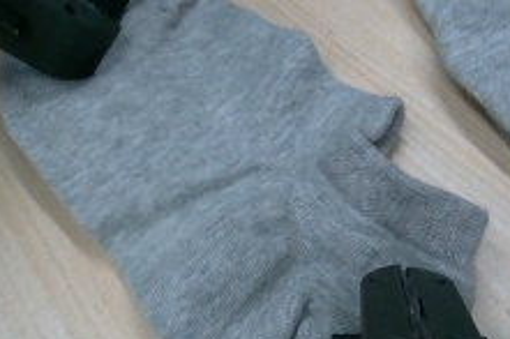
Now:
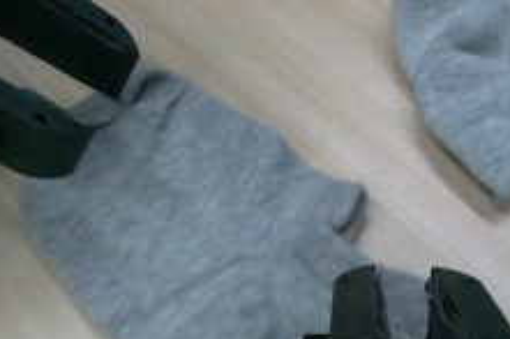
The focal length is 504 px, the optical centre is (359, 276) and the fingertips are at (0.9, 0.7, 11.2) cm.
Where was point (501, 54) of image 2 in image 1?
out of view
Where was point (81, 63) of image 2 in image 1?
out of view
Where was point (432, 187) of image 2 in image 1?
[453, 143]
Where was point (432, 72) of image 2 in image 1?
[455, 7]
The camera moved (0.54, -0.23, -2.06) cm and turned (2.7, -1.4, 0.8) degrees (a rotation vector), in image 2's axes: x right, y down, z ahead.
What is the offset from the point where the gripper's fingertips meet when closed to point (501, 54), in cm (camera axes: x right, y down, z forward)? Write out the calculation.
Match in image 1: out of view, so can't triangulate
Depth by eye ≈ 16.4 cm
Right of the camera = (x - centre x) · depth / focal length = (501 - 359) · 16.4 / 504 = 4.6 cm
Down from the camera = (y - centre y) · depth / focal length = (54 - 276) · 16.4 / 504 = -7.2 cm
Offset = (right, down, depth) - fingertips = (4.6, -7.2, 16.4) - (0.9, 0.7, 11.2) = (3.7, -7.9, 5.2) cm
Between the fingers? no
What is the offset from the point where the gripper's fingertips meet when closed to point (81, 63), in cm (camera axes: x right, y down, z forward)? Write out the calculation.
Match in image 1: out of view, so can't triangulate
Depth by eye ≈ 15.1 cm
Right of the camera = (x - centre x) · depth / focal length = (81 - 359) · 15.1 / 504 = -8.3 cm
Down from the camera = (y - centre y) · depth / focal length = (63 - 276) · 15.1 / 504 = -6.4 cm
Offset = (right, down, depth) - fingertips = (-8.3, -6.4, 15.1) - (0.9, 0.7, 11.2) = (-9.2, -7.1, 3.9) cm
Between the fingers? no
